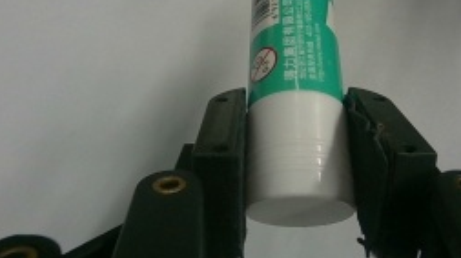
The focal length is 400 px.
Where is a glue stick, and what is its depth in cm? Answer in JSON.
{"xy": [297, 166], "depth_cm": 7.5}
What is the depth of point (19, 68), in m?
0.183
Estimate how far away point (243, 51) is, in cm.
21.0
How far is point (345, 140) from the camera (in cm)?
8.2
